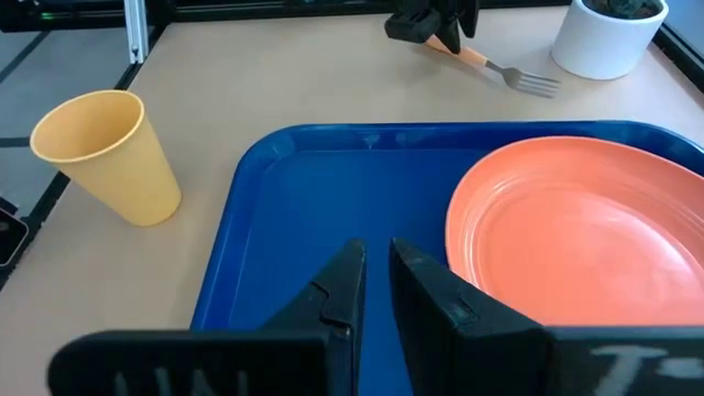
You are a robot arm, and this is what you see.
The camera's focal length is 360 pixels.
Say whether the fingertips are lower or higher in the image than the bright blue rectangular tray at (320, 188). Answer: Lower.
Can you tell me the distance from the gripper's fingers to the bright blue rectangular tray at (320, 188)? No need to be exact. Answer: 25 centimeters.
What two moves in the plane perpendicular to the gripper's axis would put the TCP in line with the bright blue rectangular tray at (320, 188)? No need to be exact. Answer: 4 centimeters left / 6 centimeters down.
